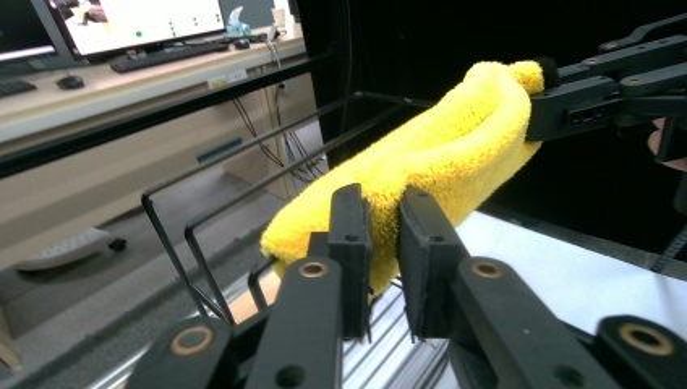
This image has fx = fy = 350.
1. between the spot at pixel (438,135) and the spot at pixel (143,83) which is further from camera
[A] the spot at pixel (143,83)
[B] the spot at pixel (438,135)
A
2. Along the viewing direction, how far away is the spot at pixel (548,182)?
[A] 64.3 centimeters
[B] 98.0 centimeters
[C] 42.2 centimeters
B
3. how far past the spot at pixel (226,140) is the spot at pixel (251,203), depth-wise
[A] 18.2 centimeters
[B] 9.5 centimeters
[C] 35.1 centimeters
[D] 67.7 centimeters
C
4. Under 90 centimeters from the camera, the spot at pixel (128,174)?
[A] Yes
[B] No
B
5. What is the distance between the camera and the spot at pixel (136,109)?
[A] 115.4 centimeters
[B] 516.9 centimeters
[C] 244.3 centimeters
A
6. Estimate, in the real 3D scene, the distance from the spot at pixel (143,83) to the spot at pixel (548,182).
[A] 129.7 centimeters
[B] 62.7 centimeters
A
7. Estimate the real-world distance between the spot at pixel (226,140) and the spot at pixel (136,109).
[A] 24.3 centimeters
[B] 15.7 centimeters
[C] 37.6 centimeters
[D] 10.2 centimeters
C
